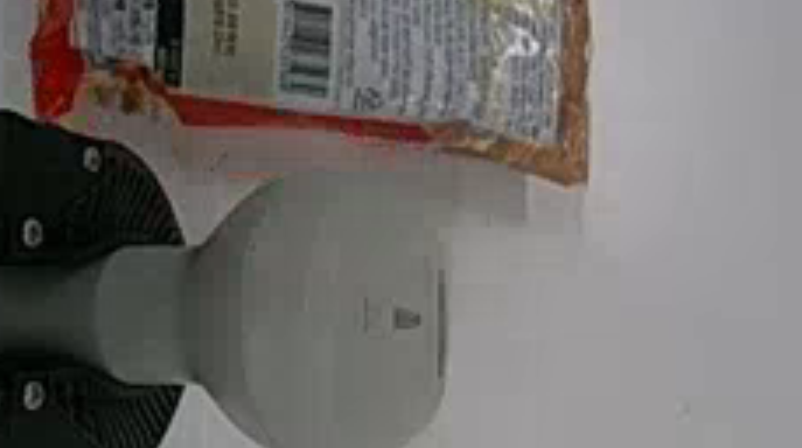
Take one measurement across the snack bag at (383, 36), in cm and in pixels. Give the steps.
Actual size ≈ 20.4 cm
Endpoints: (36, 36), (586, 36)
Size in pixels = 586 - 36 = 550 px
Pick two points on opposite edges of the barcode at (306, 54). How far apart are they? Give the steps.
Actual size ≈ 3.1 cm
Endpoints: (304, 95), (309, 4)
Size in pixels = √((309 - 304)² + (95 - 4)²) = 91 px
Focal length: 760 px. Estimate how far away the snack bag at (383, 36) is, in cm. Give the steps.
Distance = focal length × actual size / size in pixels = 760 × 20.4 / 550 = 28.2 cm
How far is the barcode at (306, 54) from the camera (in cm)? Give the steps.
Distance = focal length × actual size / size in pixels = 760 × 3.1 / 91 = 25.9 cm
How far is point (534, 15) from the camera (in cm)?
29.5
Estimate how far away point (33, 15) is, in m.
0.269
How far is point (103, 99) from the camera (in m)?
0.264
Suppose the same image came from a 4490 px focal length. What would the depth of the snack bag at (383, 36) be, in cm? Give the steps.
Distance = focal length × actual size / size in pixels = 4490 × 20.4 / 550 = 166.5 cm
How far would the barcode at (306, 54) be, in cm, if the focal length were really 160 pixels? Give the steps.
Distance = focal length × actual size / size in pixels = 160 × 3.1 / 91 = 5.5 cm
